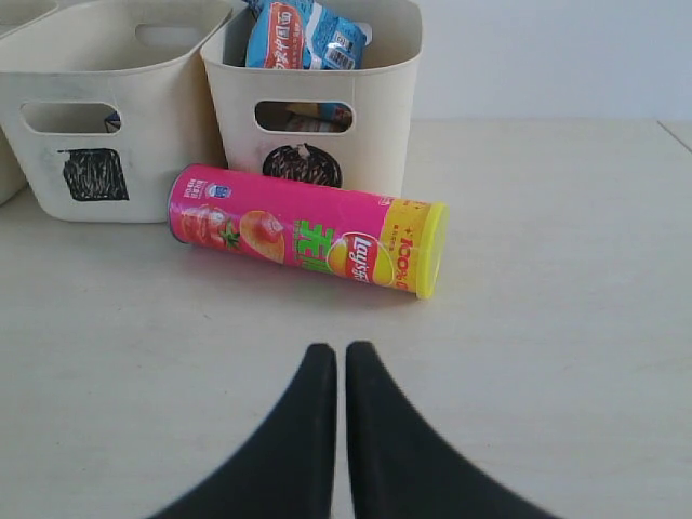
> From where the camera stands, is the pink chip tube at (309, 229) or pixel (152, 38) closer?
The pink chip tube at (309, 229).
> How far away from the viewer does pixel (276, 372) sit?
34.4cm.
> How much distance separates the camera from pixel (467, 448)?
29.9cm.
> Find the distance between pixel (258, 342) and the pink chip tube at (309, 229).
8.6cm.
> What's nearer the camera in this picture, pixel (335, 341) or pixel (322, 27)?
Pixel (335, 341).
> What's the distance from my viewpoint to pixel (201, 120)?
45.6cm.
